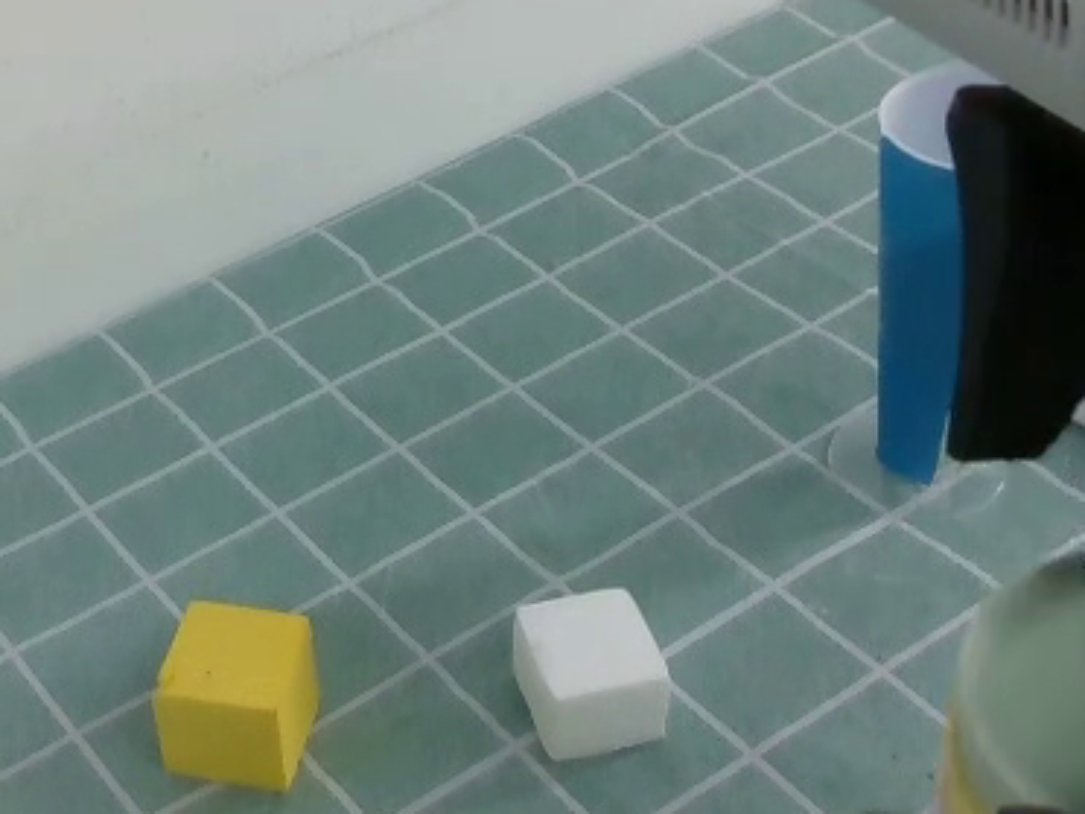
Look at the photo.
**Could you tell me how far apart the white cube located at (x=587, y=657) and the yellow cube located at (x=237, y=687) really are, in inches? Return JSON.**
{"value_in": 3.7}

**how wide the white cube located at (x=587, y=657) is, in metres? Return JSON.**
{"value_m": 0.038}

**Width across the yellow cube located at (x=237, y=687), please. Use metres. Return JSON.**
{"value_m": 0.046}

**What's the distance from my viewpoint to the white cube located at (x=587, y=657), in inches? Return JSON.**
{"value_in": 18.9}

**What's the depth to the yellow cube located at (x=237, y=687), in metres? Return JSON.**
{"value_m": 0.479}

